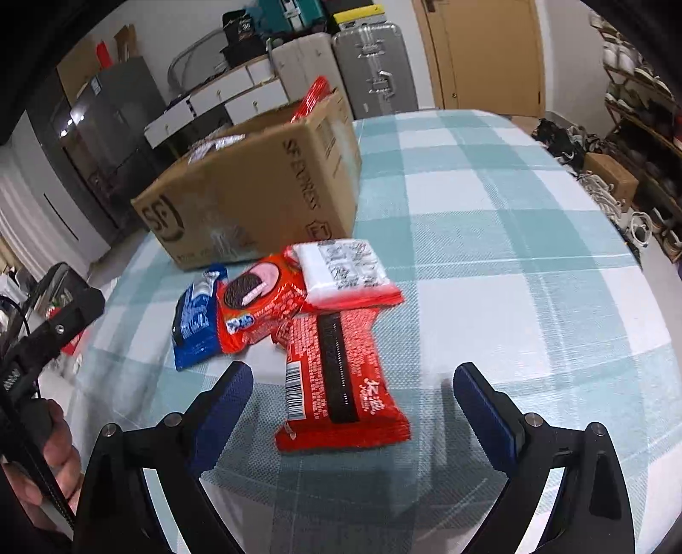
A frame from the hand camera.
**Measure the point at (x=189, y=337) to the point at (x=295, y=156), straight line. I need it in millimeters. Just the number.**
152

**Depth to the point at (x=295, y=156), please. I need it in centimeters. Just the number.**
14.7

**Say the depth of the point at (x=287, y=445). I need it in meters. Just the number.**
0.118

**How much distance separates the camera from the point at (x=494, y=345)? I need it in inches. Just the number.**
5.4

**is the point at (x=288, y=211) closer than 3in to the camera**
no

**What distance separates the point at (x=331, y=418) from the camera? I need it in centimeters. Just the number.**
11.4

